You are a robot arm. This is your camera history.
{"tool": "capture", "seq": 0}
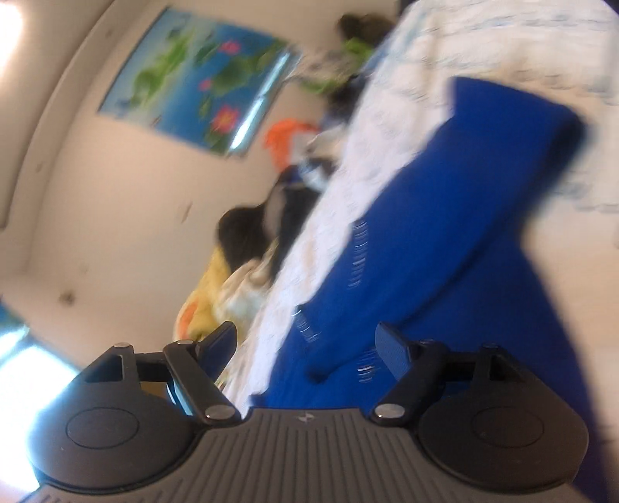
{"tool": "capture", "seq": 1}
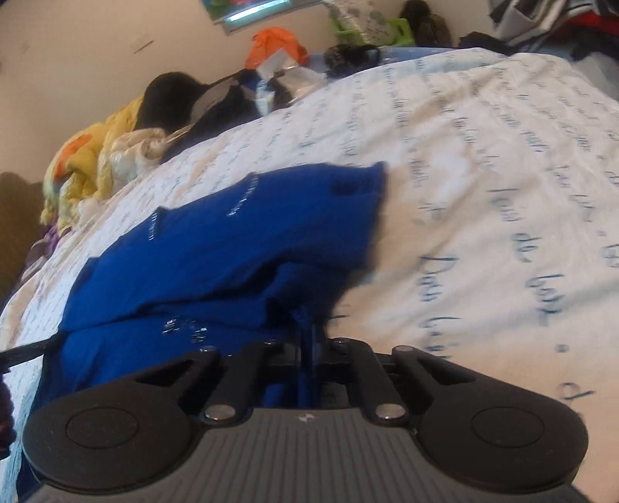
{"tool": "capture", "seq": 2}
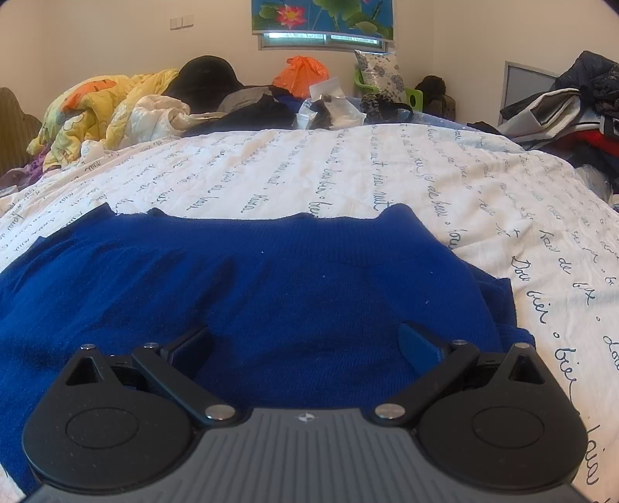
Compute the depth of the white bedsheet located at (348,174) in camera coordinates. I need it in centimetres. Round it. 36
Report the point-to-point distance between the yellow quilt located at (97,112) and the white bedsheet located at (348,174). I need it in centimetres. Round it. 86
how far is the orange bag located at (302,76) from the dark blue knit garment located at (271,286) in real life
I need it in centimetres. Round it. 148
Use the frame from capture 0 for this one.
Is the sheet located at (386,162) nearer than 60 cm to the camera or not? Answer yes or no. yes
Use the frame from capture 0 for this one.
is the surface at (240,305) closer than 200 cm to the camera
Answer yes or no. yes
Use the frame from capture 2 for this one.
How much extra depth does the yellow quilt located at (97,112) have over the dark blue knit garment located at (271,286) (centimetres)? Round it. 49
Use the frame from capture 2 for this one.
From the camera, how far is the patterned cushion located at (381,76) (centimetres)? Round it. 192
